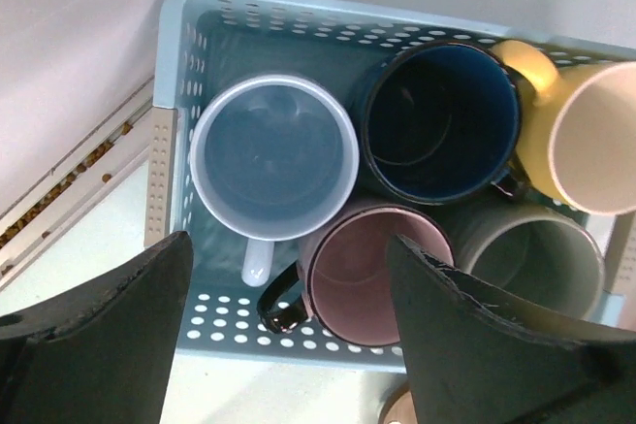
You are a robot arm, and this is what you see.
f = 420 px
* **the dark blue mug seen at 435,99 offset left or right:** 4in right
* **end effector to the dark blue mug seen at 435,99 axial:** 6in
* **the pink mug seen at 341,271 side relative to gripper (left/right):** right
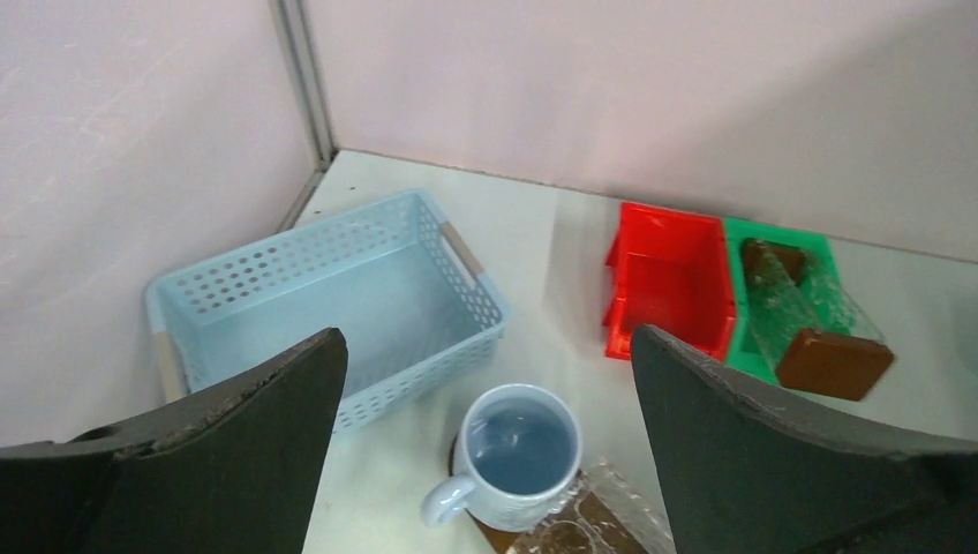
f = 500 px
* **the pale mug seen at 518,444 offset left or right:** 1in right
* **end effector to the pale mug seen at 518,444 axial:** 4in
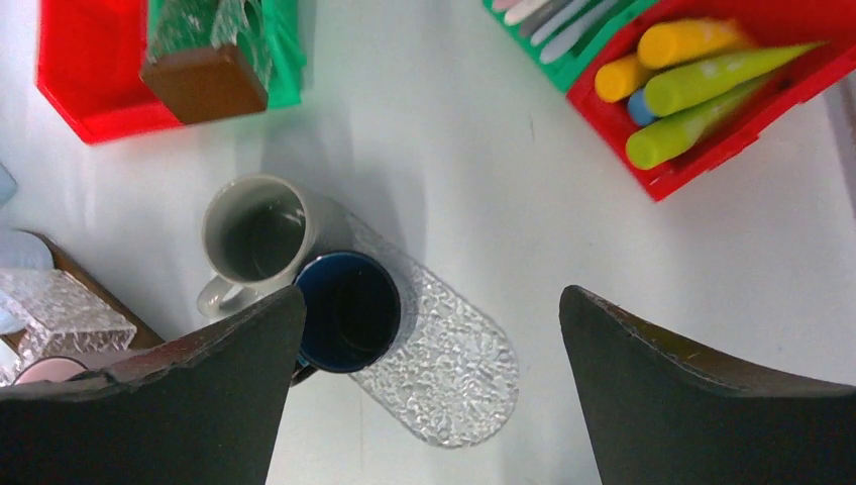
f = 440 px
* **the pale mug seen at 275,224 offset left or right:** 6in left
* **end effector to the dark blue mug seen at 351,295 axial:** 5in
